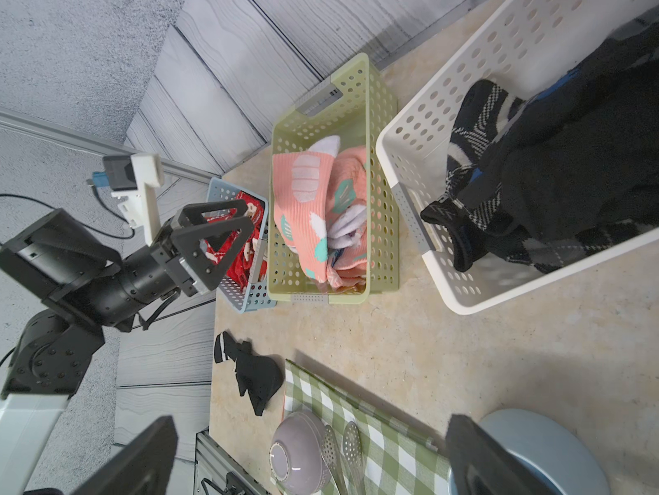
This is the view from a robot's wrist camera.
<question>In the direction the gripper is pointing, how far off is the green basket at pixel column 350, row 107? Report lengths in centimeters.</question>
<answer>42.9 cm</answer>
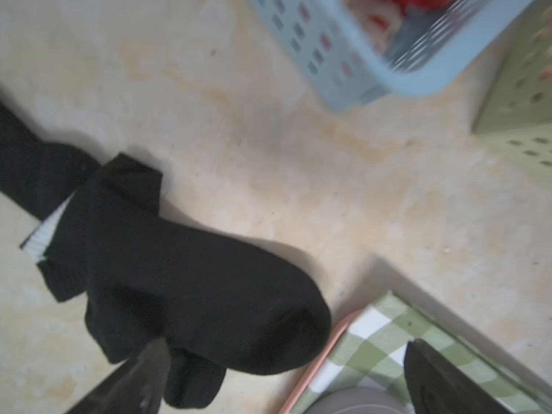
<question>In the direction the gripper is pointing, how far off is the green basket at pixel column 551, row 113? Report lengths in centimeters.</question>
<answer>7.5 cm</answer>
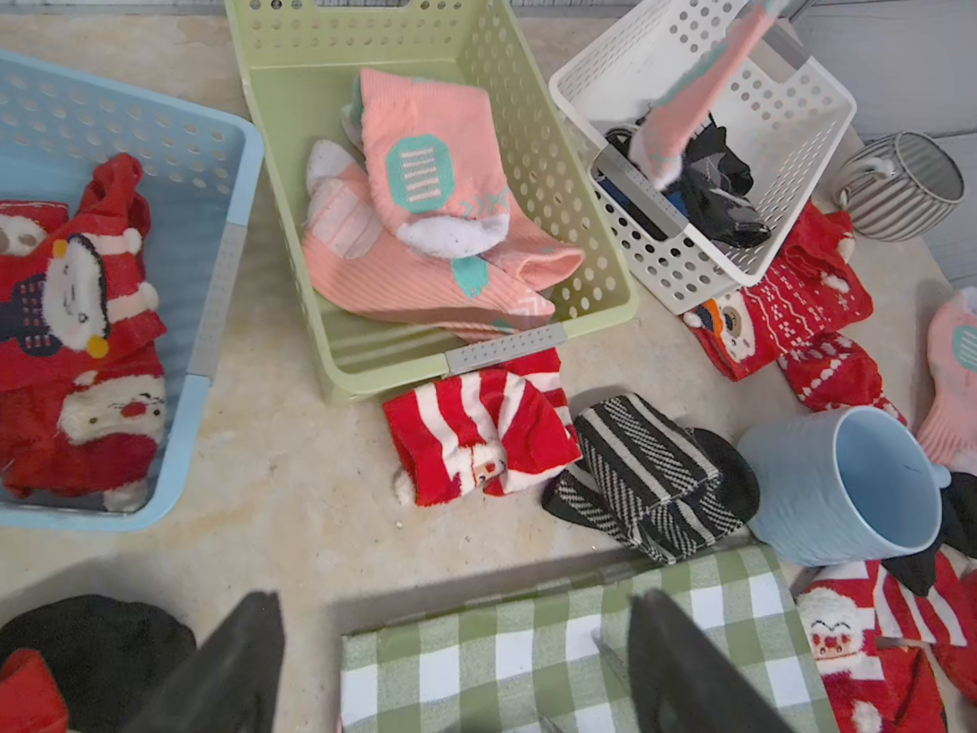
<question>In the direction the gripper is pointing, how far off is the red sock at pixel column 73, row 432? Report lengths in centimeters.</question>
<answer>15.7 cm</answer>
